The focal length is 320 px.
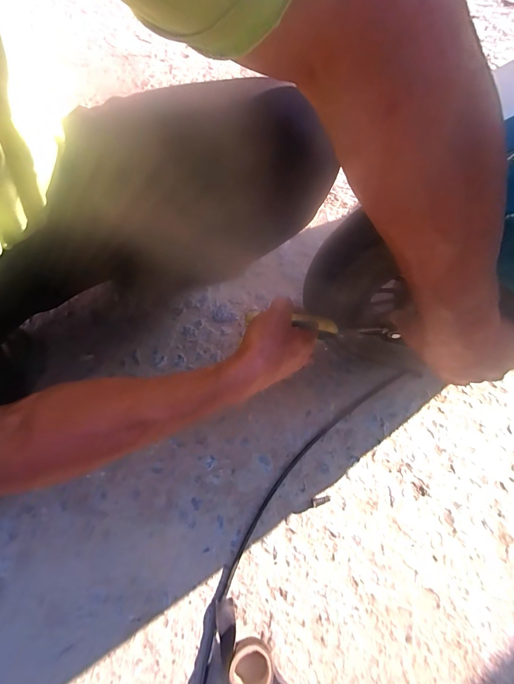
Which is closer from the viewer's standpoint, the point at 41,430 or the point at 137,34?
the point at 41,430

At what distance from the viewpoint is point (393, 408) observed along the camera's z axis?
1.795ft

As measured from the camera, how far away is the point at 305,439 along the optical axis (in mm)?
515

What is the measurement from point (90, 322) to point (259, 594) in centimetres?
50.1

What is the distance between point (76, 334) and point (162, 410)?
1.215 feet

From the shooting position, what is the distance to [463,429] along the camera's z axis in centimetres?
53.7

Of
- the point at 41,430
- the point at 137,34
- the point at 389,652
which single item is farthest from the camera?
the point at 137,34

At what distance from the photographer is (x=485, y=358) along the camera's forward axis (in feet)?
1.017

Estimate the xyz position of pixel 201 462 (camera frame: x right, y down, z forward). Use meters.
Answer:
(-0.087, 0.182, 0.500)

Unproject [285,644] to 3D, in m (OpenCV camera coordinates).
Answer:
(0.033, 0.364, 0.425)

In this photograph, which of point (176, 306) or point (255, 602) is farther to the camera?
point (176, 306)

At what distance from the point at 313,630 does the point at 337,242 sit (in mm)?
472

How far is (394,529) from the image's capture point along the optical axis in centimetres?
47.7

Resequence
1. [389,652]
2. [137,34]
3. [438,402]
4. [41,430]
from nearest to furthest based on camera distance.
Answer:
1. [41,430]
2. [389,652]
3. [438,402]
4. [137,34]

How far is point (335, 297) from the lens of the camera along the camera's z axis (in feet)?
1.255

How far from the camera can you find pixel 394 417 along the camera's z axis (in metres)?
0.543

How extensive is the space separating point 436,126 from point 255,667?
557 millimetres

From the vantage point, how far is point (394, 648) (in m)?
0.427

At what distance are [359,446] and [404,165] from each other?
0.450 meters

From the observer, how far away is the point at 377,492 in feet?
1.616

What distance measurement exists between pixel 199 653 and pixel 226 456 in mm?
219

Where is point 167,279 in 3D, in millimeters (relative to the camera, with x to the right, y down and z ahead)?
(-182, -128, 616)
